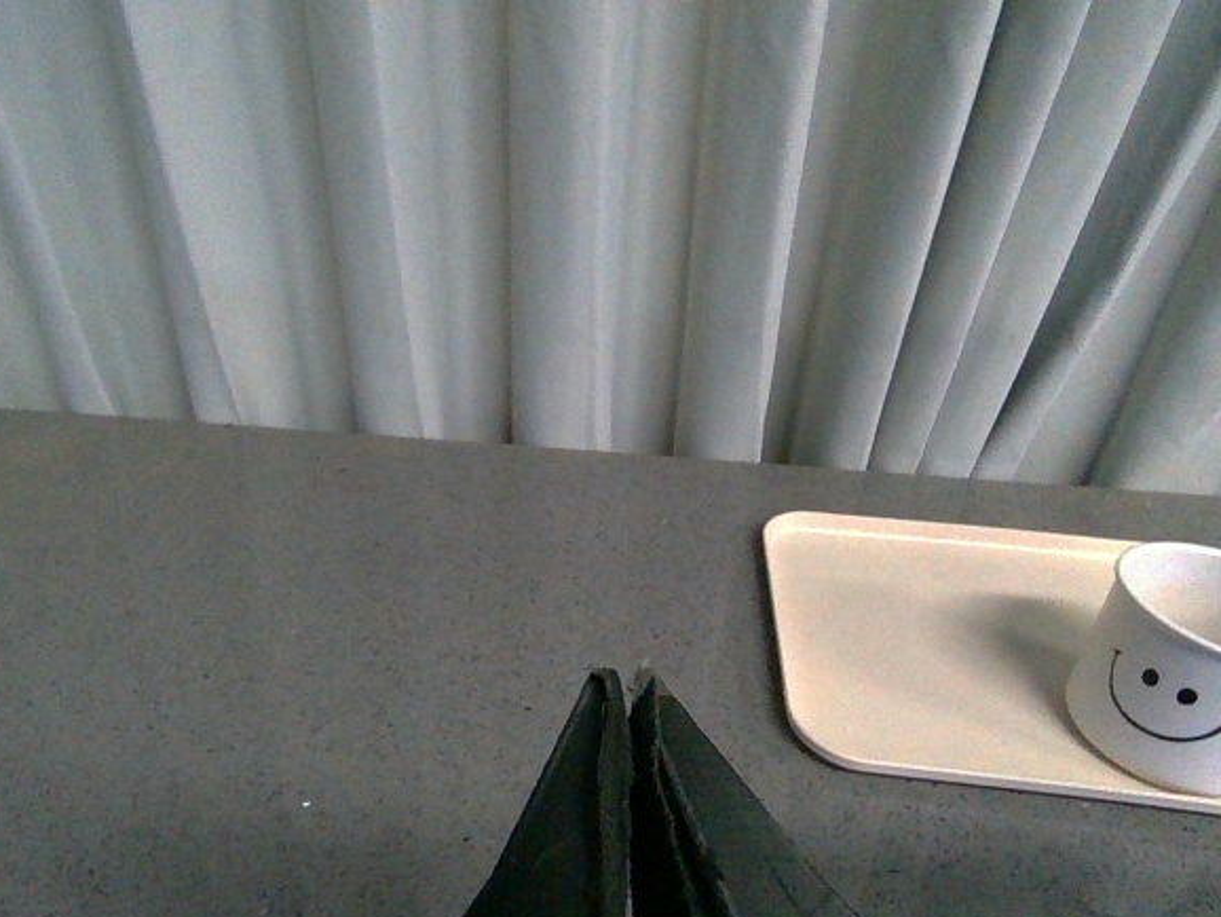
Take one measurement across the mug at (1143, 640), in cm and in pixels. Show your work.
Real size ≈ 10.9 cm
Edge pixels: (1143, 544), (1143, 778)
Size in the image = 778 - 544 = 234 px
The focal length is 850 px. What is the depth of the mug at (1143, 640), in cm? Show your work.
Depth = focal length · real size / size in the image = 850 · 10.9 / 234 = 39.6 cm
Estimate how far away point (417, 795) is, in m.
0.377
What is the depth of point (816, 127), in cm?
53.0
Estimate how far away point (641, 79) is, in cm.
54.0
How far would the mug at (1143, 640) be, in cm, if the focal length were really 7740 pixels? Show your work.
Depth = focal length · real size / size in the image = 7740 · 10.9 / 234 = 360.5 cm
